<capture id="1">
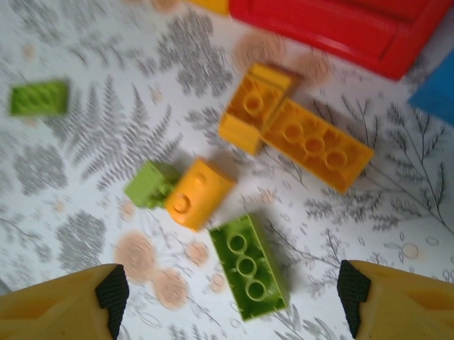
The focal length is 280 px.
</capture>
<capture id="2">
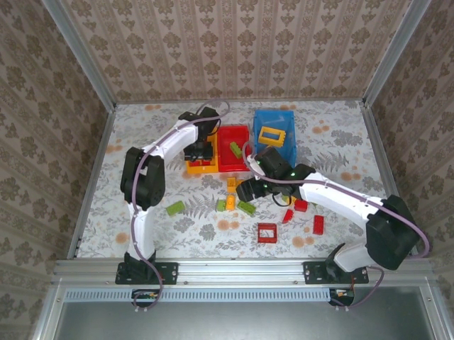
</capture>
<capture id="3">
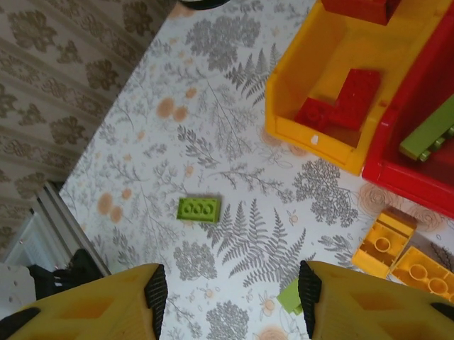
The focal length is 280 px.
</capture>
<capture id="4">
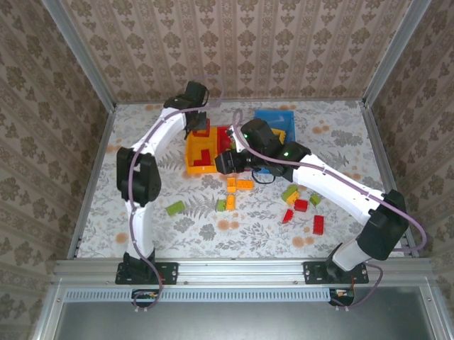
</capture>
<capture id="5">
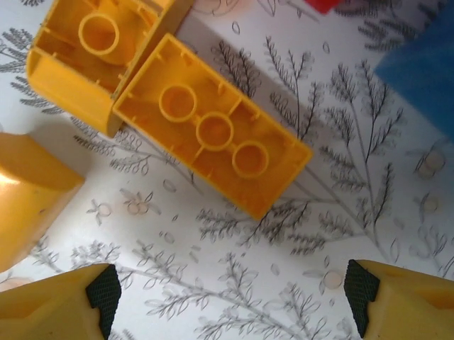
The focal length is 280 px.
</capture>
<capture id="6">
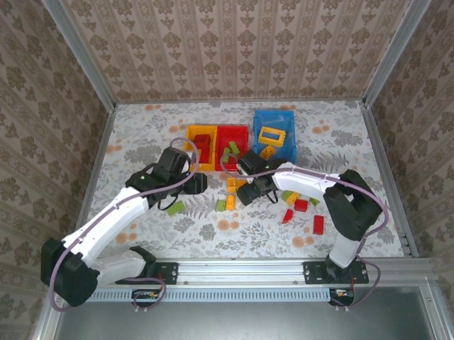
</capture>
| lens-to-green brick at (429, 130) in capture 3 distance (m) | 0.247 |
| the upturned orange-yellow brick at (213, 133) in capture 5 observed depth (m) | 0.099 |
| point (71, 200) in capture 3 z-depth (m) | 0.548 |
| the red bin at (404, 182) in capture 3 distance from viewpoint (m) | 0.243 |
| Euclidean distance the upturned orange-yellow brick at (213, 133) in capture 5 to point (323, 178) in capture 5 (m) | 0.054 |
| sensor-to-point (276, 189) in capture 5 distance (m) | 0.099 |
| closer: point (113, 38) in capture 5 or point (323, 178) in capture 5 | point (113, 38) in capture 5 |
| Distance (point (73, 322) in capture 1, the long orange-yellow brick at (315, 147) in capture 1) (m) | 0.154 |
